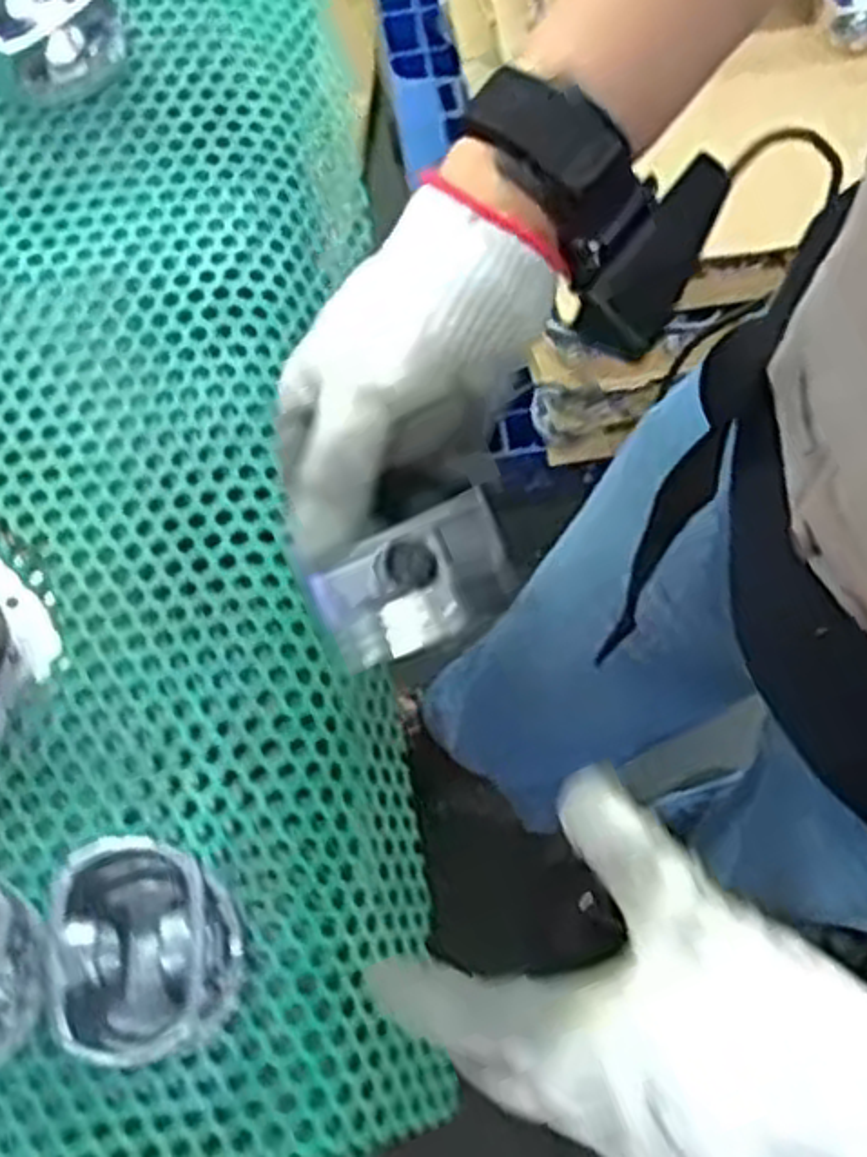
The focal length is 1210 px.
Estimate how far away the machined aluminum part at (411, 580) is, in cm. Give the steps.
Edges: (322, 629), (505, 543)
True span ≈ 7.0 cm
Span in the image = √((505 − 322)² + (629 − 543)²) = 202 px
Depth = focal length × true span ÷ span in the image = 1210 × 7.0 ÷ 202 = 41.9 cm
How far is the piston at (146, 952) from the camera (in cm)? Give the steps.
Edges: (143, 835), (143, 1067)
True span ≈ 8.6 cm
Span in the image = 1067 − 835 = 232 px
Depth = focal length × true span ÷ span in the image = 1210 × 8.6 ÷ 232 = 44.9 cm
